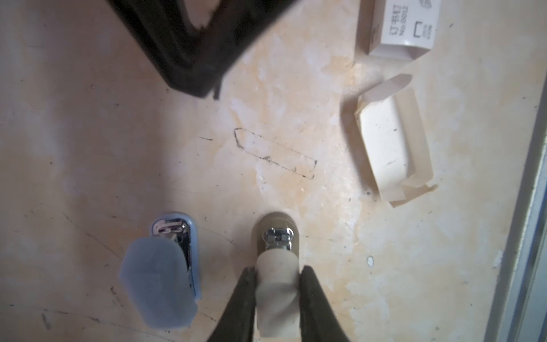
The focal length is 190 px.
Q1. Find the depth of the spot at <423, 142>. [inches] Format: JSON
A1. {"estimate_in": 4.7}

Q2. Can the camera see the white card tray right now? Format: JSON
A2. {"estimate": true}

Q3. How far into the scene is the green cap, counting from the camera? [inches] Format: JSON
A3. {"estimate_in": null}

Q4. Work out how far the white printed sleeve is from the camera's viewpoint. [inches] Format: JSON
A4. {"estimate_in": 3.9}

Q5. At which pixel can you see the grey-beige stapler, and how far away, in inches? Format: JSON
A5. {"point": [275, 236], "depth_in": 4.6}

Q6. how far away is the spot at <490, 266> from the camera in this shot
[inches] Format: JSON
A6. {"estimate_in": 5.9}

